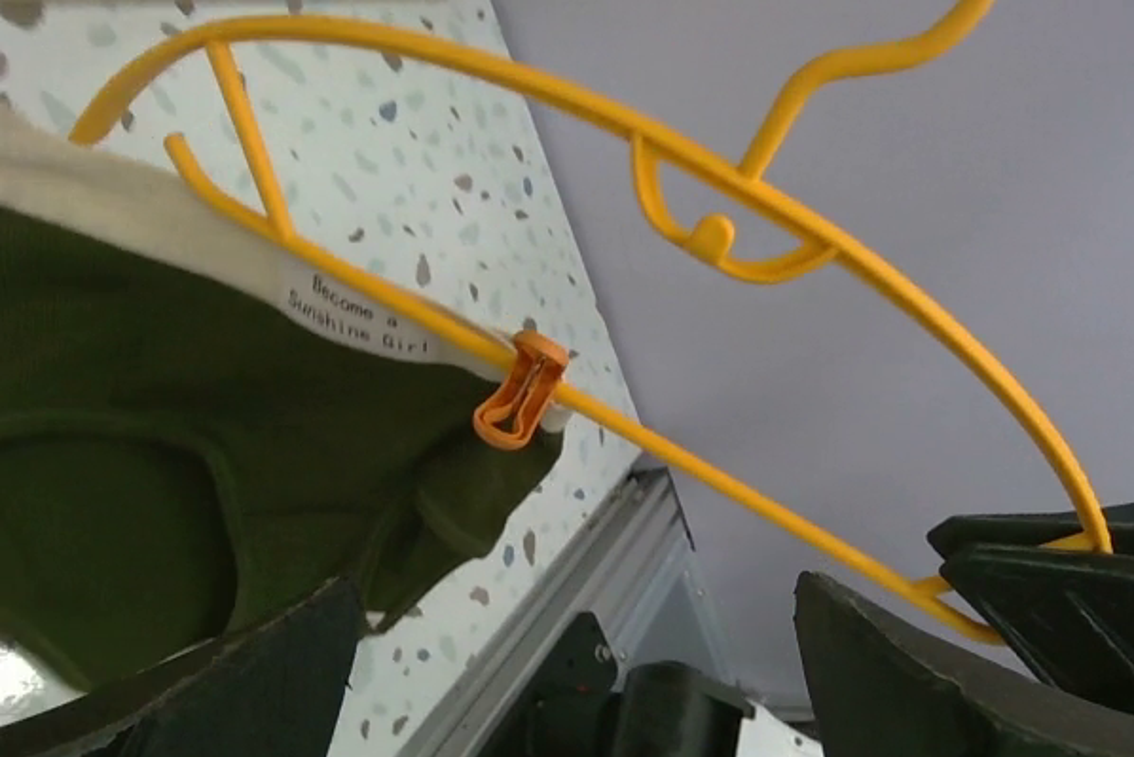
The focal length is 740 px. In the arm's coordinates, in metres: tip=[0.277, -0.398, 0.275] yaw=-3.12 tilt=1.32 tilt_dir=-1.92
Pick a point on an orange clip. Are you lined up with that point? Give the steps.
Orange clip: at (520, 393)
Going straight down, the gripper lands at: (51, 627)
Error right in the image ≈ 0.041 m
Error up in the image ≈ 0.066 m
Image right, in the arm's axes = (cos(yaw), sin(yaw)) = (cos(-3.12), sin(-3.12)) = (-1.000, -0.022)
Image up, in the arm's axes = (-sin(yaw), cos(yaw)) = (0.022, -1.000)
Move = error right × image right + error up × image up = 0.041 × (-1.000, -0.022) + 0.066 × (0.022, -1.000) = (-0.040, -0.067) m
Target = tip + move = (0.277, -0.398) + (-0.040, -0.067) = (0.237, -0.465) m
Length of the move = √((-0.040)² + (-0.067)²) = 0.078 m
Lined up (within 0.02 m)? 0.078 ≥ 0.02, so no
